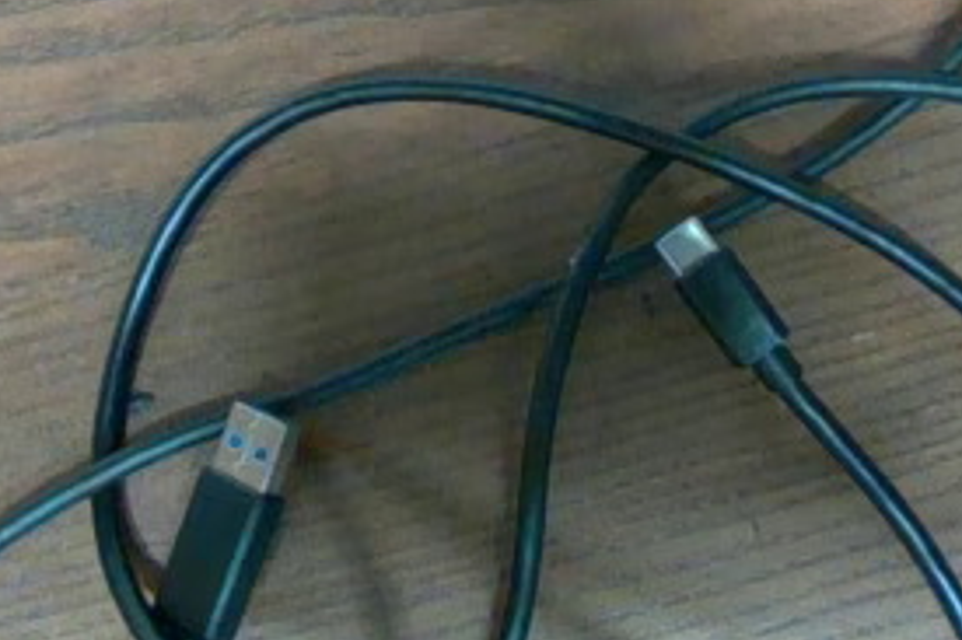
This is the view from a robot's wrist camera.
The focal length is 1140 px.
For my lab report, what is the width of the black USB plug at pixel (229, 526)?
0.015 m

What's the biggest dimension of the black USB plug at pixel (229, 526)?
0.038 m

